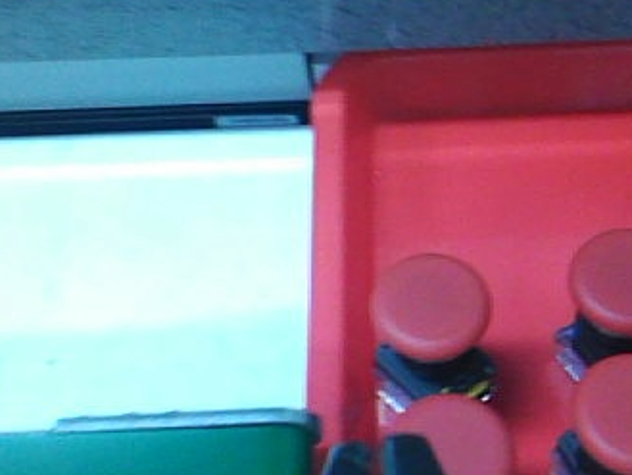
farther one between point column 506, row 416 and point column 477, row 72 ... point column 477, row 72
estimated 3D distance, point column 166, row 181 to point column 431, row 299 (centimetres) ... 17.7
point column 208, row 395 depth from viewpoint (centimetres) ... 37.3
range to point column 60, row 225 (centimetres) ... 42.5
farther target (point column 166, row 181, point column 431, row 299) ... point column 166, row 181
